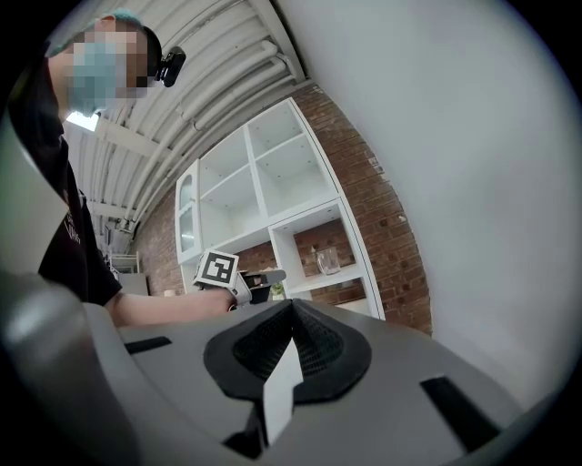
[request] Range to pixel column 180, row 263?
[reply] 727 millimeters.
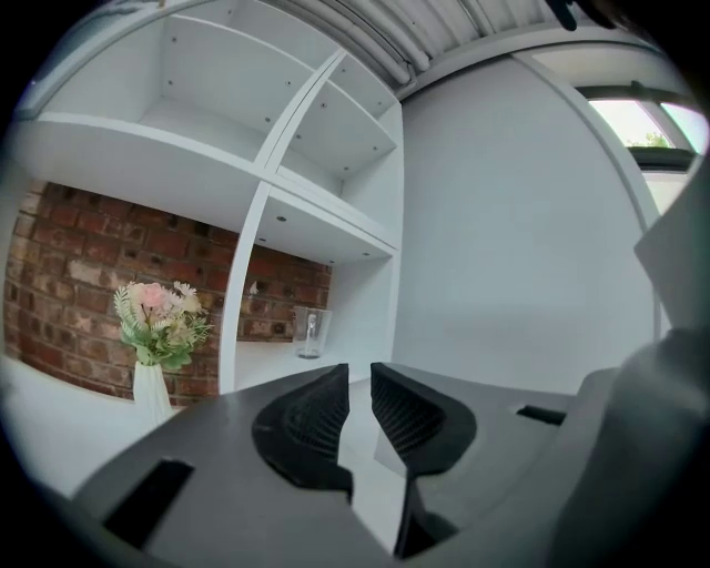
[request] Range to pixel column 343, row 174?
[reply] 540 millimeters.
